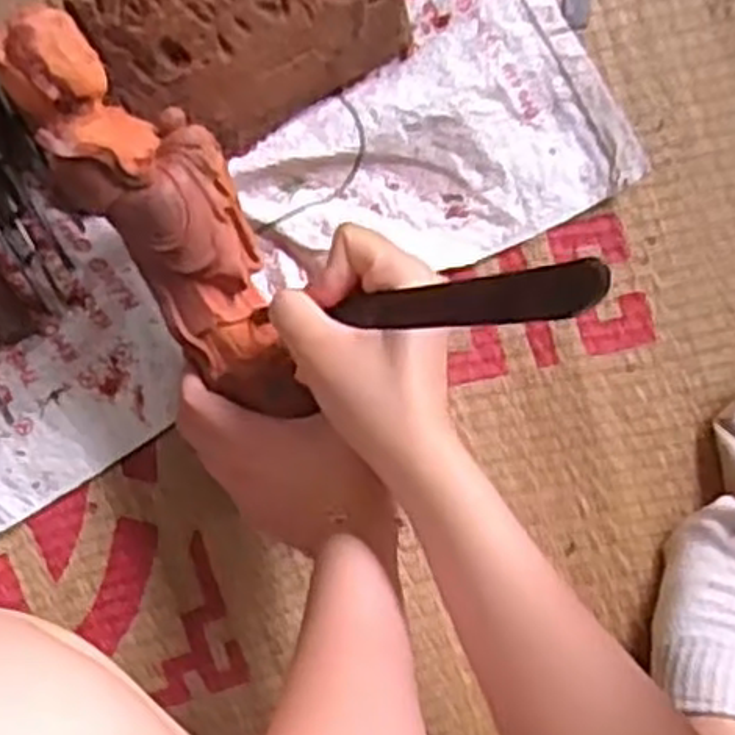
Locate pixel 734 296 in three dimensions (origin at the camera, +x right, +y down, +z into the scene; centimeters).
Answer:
(20.1, -3.4, 59.5)

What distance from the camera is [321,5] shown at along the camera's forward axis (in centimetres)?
55.6

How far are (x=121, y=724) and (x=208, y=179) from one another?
0.931 ft

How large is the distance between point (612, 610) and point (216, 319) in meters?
0.283

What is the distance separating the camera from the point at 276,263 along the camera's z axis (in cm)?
57.8

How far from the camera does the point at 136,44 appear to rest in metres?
0.533

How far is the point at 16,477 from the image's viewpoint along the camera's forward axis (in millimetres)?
559

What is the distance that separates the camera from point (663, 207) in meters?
0.596

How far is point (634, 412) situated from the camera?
588 millimetres

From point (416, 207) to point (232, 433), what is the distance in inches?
7.09

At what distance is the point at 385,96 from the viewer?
0.581 m

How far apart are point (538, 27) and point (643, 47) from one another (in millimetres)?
65

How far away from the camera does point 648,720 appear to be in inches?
13.81

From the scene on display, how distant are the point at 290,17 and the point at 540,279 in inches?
9.76

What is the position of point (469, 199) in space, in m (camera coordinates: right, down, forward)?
(0.054, -0.089, 0.589)

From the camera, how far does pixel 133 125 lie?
0.495 meters

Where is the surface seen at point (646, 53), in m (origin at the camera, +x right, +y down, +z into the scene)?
(0.149, -0.165, 0.605)
